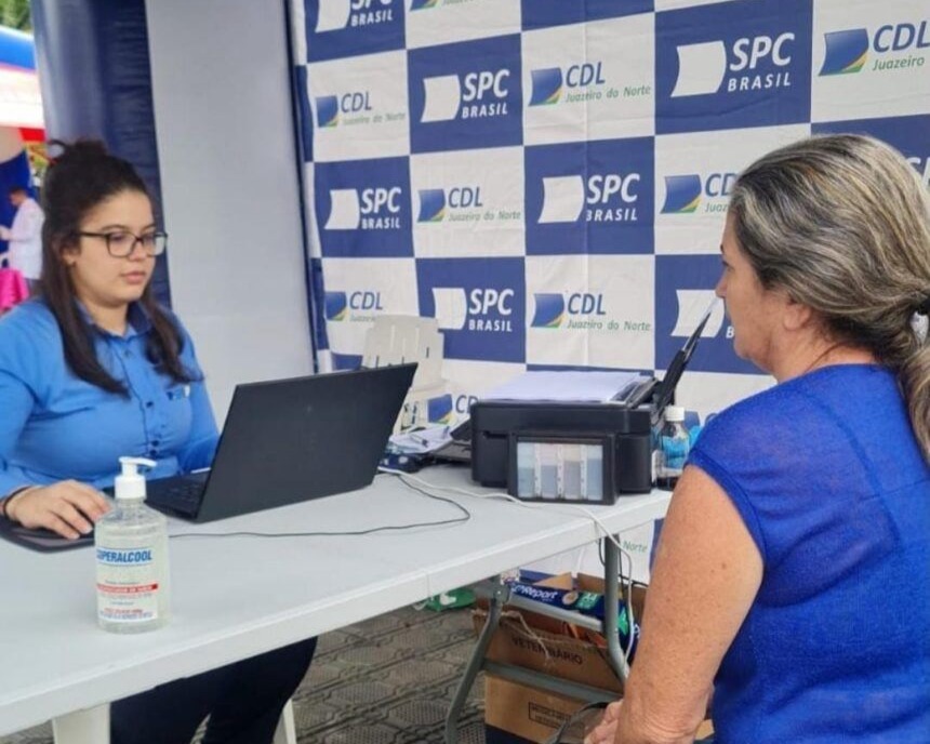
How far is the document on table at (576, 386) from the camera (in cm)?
183.5
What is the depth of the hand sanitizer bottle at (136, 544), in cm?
114.2
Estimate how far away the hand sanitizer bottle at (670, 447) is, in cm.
184.0
